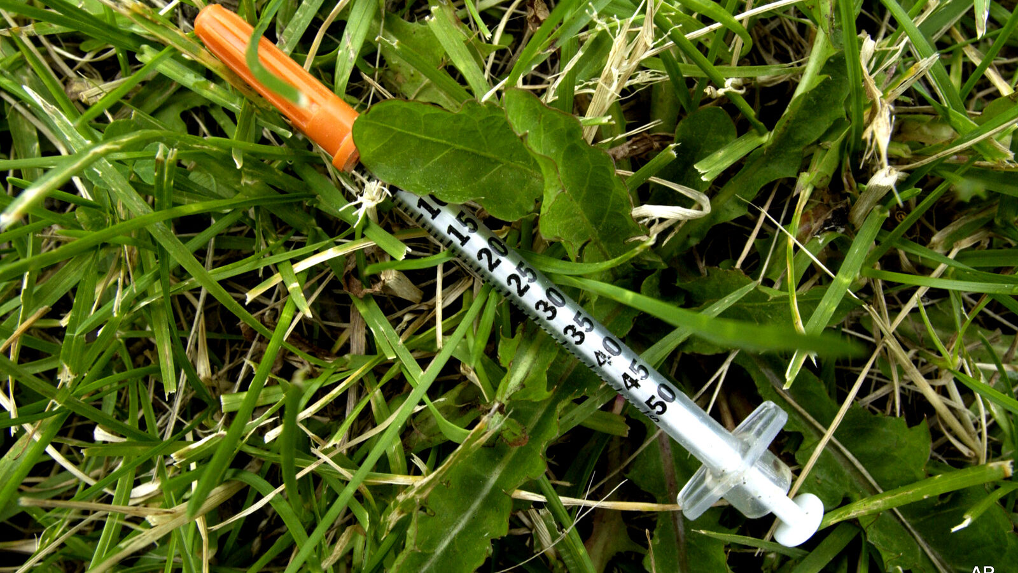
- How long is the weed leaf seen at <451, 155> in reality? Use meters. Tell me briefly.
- Estimated 0.025 m.
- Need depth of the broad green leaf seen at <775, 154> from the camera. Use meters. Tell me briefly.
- Somewhere near 0.108 m.
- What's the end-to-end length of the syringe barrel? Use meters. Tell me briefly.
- Maybe 0.062 m.
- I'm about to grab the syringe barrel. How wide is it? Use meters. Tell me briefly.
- 0.005 m
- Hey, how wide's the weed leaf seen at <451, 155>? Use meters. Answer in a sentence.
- That'd be about 0.012 m.
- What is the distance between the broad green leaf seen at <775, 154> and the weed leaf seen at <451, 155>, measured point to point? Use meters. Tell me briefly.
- Around 0.045 m, point to point.
